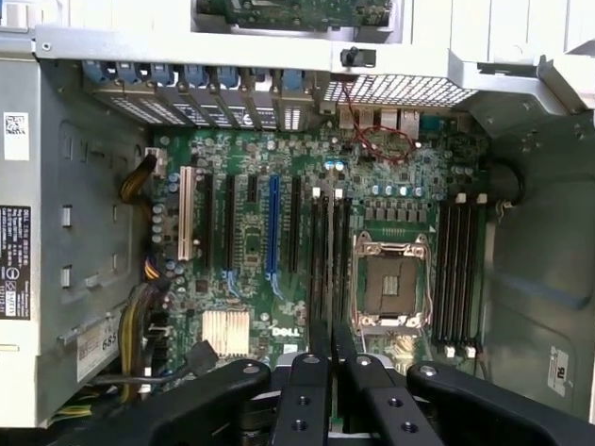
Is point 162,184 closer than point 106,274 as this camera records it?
No

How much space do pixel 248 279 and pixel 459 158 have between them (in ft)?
0.774

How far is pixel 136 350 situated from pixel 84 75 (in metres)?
0.200

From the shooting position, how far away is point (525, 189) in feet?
1.012

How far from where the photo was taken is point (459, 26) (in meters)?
0.375

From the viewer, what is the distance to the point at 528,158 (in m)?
0.303

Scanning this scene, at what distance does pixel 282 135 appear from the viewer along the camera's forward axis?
35.3 cm

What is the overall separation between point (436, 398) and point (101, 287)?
0.262 meters

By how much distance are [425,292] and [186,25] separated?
35.3cm

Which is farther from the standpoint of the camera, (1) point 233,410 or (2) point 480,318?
(2) point 480,318

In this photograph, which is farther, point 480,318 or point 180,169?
point 480,318

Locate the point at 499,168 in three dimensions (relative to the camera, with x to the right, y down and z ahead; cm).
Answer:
(18.8, -5.1, 34.3)

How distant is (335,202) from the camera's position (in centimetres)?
35.4

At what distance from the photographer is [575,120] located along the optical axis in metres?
0.246

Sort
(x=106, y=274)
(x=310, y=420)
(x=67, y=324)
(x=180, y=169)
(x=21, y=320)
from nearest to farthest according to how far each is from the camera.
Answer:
(x=310, y=420) → (x=21, y=320) → (x=67, y=324) → (x=106, y=274) → (x=180, y=169)

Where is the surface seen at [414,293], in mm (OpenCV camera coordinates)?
(115, 70, 364)

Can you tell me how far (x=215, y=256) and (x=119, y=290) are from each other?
0.088 meters

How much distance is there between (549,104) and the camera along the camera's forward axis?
0.228m

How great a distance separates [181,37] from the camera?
19.8cm

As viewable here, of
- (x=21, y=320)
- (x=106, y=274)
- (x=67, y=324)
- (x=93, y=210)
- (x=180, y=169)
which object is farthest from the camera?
(x=180, y=169)

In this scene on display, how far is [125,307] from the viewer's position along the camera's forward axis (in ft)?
0.910

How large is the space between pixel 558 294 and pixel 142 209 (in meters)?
0.348

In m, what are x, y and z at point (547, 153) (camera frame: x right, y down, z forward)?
(0.192, -0.053, 0.282)
